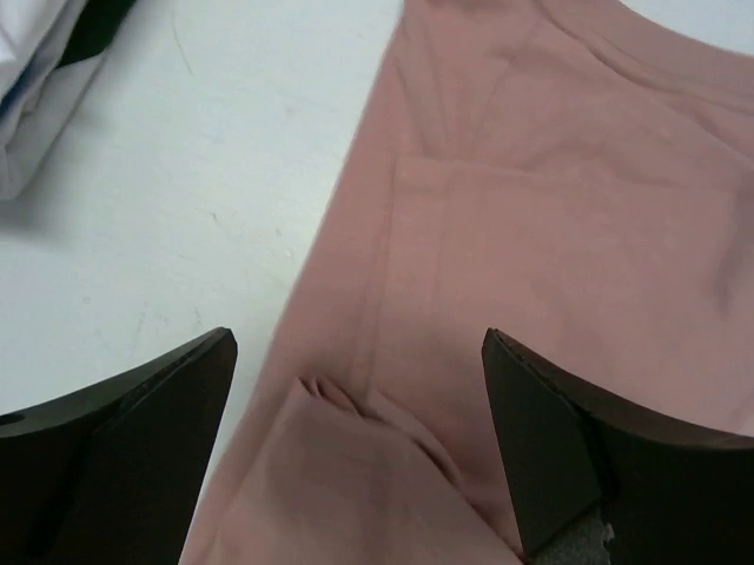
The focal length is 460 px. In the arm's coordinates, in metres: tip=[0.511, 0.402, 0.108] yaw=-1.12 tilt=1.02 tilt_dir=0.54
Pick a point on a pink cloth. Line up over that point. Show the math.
Pink cloth: at (546, 185)
Spot straight below the gripper: (388, 343)
Offset right in the picture ≈ 0.079 m
Offset up in the picture ≈ 0.077 m
Picture right, in the arm's axes = (cos(yaw), sin(yaw)) = (cos(-1.12), sin(-1.12)) = (0.436, -0.900)
Picture up, in the arm's axes = (-sin(yaw), cos(yaw)) = (0.900, 0.436)
Move = offset right × picture right + offset up × picture up = 0.079 × (0.436, -0.900) + 0.077 × (0.900, 0.436) = (0.104, -0.038) m
Target = tip + move = (0.511, 0.402) + (0.104, -0.038) = (0.615, 0.364) m
Distance to move = √(0.104² + (-0.038)²) = 0.111 m
Lined up before the move (within 0.02 m)? 0.111 ≥ 0.02, so no
